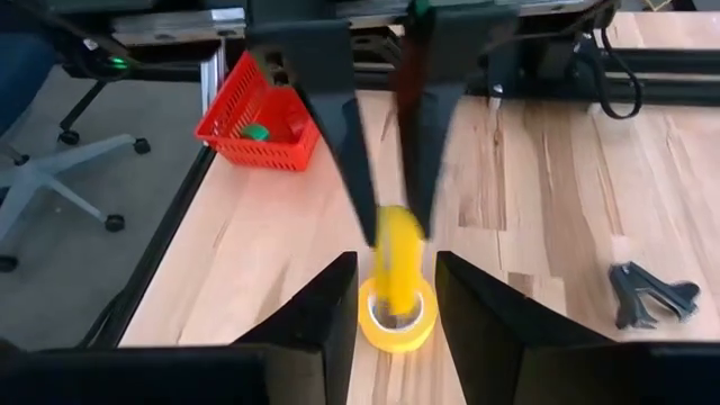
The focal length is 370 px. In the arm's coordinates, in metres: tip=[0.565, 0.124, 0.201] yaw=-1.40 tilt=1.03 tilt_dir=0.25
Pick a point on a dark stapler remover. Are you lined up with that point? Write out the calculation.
Dark stapler remover: pixel (653, 290)
Going straight down, the gripper lands at: (404, 291)
Offset right in the picture ≈ 0.187 m
Offset up in the picture ≈ 0.064 m
Picture right, in the arm's axes = (cos(yaw), sin(yaw)) = (cos(-1.40), sin(-1.40)) = (0.170, -0.985)
Picture up, in the arm's axes = (-sin(yaw), cos(yaw)) = (0.985, 0.170)
Move = offset right · picture right + offset up · picture up = 0.187 · (0.170, -0.985) + 0.064 · (0.985, 0.170) = (0.095, -0.173) m
New position = tip + move = (0.565, 0.124) + (0.095, -0.173) = (0.660, -0.049) m
Length of the move = √(0.095² + (-0.173)²) = 0.197 m
Lined up (within 0.02 m)? 0.197 ≥ 0.02, so no
